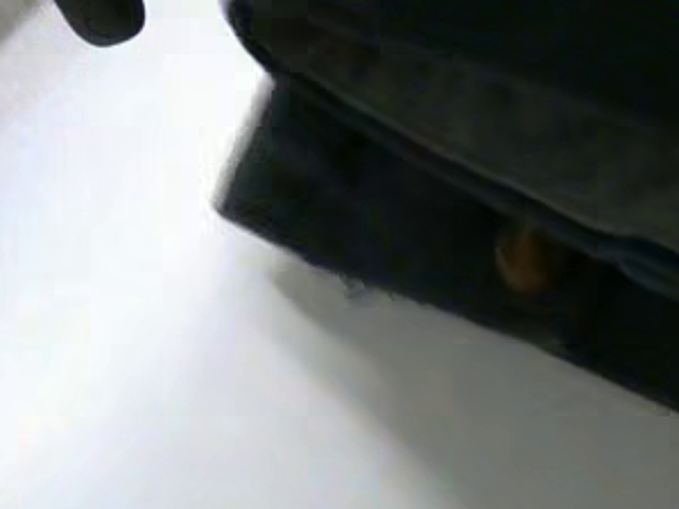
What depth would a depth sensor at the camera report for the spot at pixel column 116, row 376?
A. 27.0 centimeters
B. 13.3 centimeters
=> A
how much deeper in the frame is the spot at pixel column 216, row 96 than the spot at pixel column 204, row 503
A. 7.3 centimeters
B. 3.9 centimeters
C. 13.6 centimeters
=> C
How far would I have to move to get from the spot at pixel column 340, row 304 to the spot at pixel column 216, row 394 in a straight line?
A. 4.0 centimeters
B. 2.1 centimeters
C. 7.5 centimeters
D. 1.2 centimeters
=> A
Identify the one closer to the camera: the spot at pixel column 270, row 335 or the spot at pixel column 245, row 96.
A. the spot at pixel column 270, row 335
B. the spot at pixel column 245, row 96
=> A
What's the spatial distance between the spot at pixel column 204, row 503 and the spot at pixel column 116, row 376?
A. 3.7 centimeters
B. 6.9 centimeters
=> B
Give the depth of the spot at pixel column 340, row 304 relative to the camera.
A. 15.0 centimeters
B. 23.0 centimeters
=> B
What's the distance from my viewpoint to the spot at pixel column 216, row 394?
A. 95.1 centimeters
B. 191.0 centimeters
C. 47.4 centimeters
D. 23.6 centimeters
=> D
